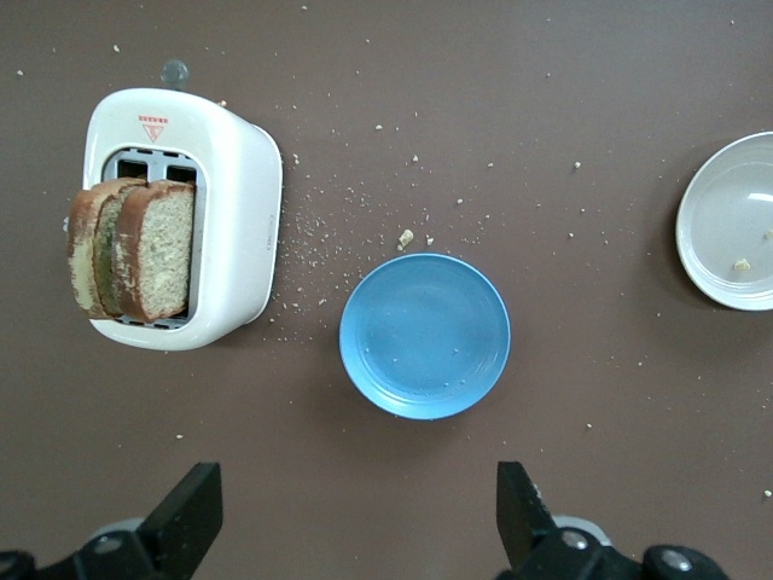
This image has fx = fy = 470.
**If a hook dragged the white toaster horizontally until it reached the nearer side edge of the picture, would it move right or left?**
left

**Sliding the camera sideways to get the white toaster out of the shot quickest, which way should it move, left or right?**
right

